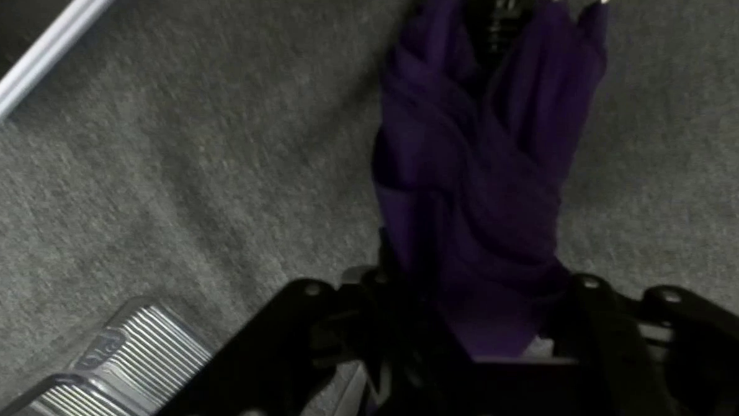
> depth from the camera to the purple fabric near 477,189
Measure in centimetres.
12.8 centimetres
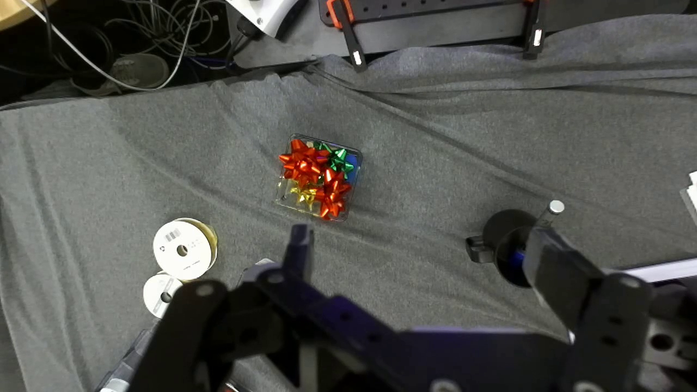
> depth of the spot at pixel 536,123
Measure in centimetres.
56.5 centimetres
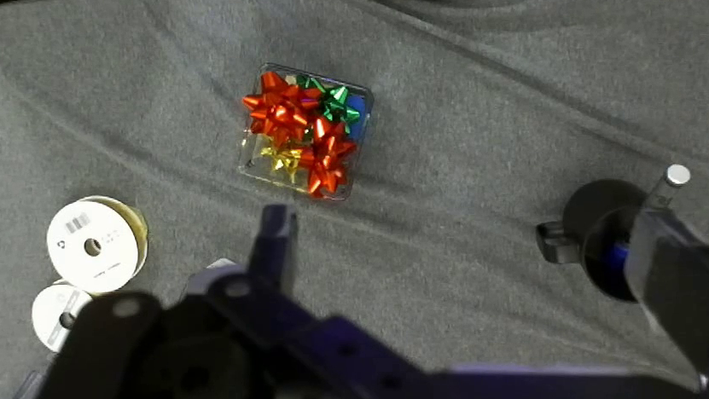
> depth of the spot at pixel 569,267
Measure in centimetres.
62.1 centimetres
